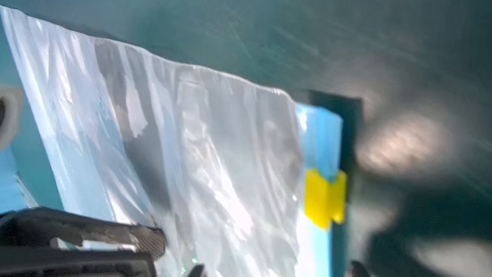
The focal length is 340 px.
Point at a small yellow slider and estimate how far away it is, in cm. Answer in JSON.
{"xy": [324, 196], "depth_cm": 9.2}
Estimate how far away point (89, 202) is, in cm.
29.1
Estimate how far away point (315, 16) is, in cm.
8.0
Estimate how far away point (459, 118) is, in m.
0.066
